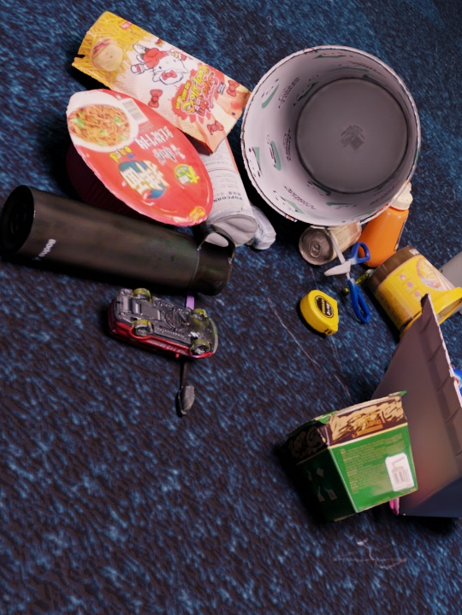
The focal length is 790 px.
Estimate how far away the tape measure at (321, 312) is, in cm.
104.6
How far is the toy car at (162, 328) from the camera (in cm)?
80.2
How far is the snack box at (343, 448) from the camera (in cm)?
83.7
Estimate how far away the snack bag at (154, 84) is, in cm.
99.6
